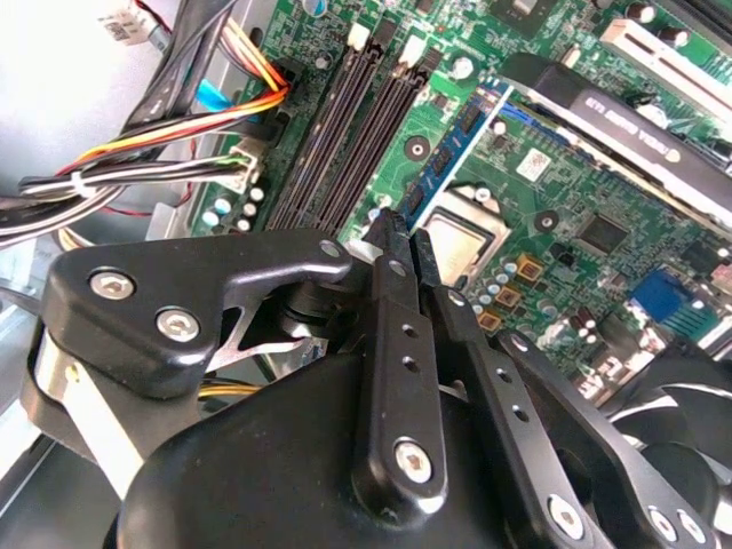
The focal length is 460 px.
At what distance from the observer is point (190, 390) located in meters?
0.075

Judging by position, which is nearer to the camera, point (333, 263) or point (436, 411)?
point (436, 411)

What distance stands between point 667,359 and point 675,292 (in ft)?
0.146

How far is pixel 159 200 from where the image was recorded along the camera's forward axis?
23.7 cm

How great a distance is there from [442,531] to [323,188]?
0.170m

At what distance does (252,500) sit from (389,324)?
0.046 metres

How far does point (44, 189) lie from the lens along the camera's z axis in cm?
16.0

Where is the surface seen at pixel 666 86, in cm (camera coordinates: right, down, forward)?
(12.5, -7.6, 18.5)

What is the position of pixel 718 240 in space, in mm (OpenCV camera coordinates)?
(174, -15, 220)

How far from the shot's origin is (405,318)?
10.1cm

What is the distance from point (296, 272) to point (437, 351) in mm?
40

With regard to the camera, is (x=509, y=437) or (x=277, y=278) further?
(x=277, y=278)

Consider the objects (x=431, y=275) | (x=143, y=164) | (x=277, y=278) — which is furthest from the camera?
(x=143, y=164)

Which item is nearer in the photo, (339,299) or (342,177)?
(339,299)

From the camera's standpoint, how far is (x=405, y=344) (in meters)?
0.091

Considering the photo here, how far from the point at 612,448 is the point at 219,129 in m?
0.154

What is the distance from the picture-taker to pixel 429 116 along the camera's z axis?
7.94 inches

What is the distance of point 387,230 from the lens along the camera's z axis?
156 millimetres

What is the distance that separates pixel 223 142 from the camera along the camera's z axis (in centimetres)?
21.1

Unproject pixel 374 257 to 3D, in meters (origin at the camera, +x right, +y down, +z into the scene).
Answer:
(0.003, -0.004, 0.140)

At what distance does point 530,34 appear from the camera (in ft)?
0.604

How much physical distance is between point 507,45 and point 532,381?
0.144 metres

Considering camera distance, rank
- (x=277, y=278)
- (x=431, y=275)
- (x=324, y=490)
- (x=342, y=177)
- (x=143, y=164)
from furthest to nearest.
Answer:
(x=342, y=177)
(x=143, y=164)
(x=431, y=275)
(x=277, y=278)
(x=324, y=490)
